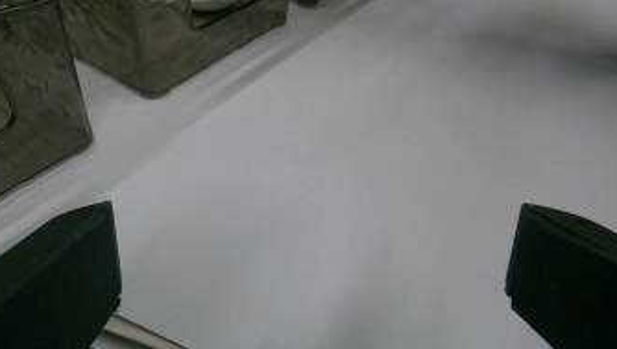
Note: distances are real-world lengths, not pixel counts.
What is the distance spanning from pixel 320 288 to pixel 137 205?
0.307ft

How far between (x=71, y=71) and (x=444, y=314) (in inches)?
7.71

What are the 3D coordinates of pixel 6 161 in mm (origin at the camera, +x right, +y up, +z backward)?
(-133, 6, -166)

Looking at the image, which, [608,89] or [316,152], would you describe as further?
[608,89]

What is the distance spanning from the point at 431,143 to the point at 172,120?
15.5 cm

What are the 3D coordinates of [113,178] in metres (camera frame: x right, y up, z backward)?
(-0.097, -0.002, -0.193)

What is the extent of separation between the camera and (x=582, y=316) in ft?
0.238

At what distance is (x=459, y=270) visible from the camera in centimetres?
18.8

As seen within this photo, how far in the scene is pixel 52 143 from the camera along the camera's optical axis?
0.183m

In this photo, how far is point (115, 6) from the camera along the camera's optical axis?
204 millimetres

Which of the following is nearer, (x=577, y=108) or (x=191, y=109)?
(x=191, y=109)

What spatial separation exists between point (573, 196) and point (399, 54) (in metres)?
0.158

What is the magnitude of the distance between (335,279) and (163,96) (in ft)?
0.505

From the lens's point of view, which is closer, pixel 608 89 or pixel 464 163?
pixel 464 163

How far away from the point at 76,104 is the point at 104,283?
0.141 metres

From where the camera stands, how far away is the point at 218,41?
0.265 meters

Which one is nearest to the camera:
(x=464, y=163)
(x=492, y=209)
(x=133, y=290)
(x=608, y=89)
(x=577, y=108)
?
(x=133, y=290)

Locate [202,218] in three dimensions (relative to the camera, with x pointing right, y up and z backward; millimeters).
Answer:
(-50, -21, -185)

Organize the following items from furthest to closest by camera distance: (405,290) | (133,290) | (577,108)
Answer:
(577,108), (405,290), (133,290)

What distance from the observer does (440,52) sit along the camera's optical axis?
1.099 feet

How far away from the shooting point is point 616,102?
0.320 metres

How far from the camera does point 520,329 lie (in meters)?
0.173

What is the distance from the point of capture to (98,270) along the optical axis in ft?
0.243
